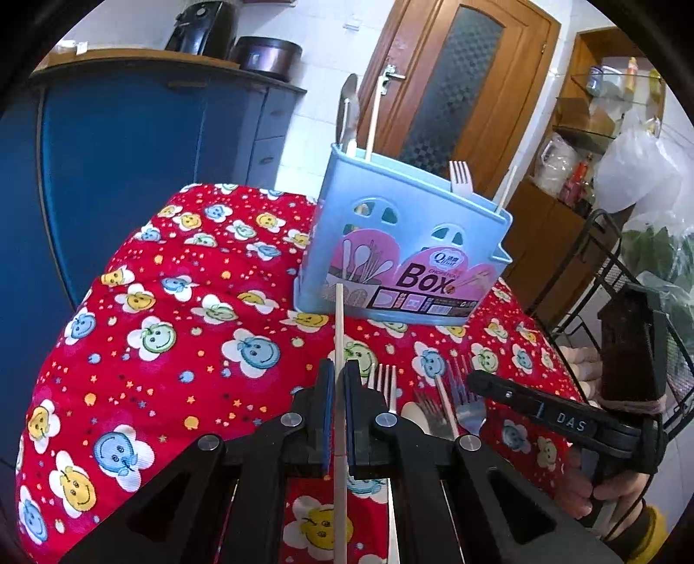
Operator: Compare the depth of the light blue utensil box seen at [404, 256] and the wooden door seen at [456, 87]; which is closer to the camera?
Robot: The light blue utensil box
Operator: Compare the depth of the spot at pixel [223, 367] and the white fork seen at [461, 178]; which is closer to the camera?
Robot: The spot at pixel [223, 367]
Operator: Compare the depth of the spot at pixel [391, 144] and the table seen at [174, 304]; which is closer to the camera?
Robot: The table seen at [174, 304]
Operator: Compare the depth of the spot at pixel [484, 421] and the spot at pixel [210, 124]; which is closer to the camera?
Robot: The spot at pixel [484, 421]
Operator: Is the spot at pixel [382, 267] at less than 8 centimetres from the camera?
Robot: No
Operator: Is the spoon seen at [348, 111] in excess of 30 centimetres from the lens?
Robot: No
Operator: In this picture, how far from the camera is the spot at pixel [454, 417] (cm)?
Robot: ~18.8 centimetres
